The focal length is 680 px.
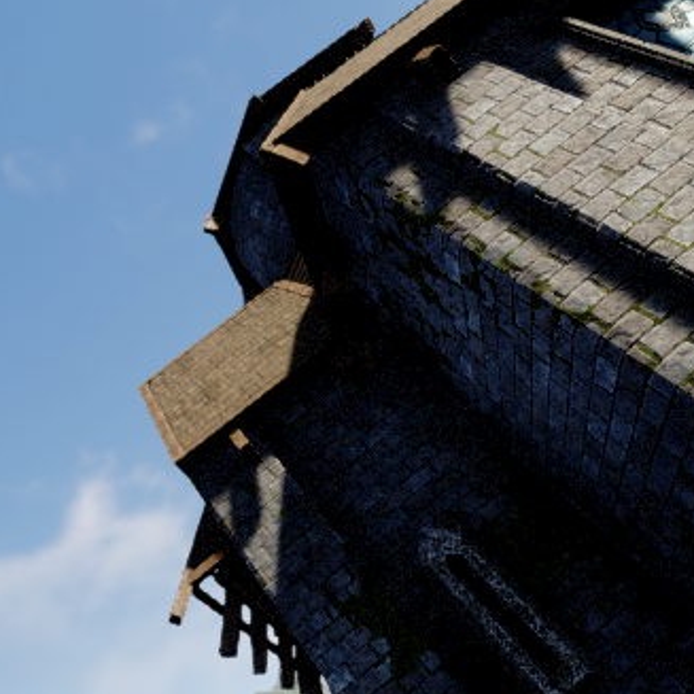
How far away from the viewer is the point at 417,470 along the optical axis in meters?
7.87

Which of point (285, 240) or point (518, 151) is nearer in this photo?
point (518, 151)

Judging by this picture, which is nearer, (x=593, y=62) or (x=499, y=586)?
(x=593, y=62)

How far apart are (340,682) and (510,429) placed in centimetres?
305

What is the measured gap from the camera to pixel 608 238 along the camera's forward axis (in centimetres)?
517

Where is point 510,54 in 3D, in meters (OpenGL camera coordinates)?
(1.46, 2.75, -6.81)

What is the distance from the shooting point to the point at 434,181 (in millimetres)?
6066

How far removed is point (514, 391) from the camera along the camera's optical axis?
668cm

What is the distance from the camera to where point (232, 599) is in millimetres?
8631

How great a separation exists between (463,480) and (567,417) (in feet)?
6.18

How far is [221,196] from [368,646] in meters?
9.41

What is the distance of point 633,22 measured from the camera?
22.8 feet

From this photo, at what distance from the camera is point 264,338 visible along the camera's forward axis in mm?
9988

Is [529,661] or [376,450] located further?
[376,450]

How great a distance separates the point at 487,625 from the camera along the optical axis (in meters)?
6.75

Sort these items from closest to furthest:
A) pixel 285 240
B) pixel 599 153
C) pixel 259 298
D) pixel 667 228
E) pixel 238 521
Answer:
pixel 667 228, pixel 599 153, pixel 238 521, pixel 259 298, pixel 285 240

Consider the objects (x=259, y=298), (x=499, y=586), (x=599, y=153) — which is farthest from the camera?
(x=259, y=298)

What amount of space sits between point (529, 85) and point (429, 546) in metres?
4.47

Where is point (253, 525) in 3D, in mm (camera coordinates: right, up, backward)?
(-1104, -2031, -7615)

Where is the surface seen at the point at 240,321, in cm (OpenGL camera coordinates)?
(-186, 42, -1134)

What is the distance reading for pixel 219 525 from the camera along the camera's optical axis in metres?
8.34

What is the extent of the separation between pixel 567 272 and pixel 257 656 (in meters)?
6.79

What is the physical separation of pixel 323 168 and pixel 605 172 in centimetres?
257
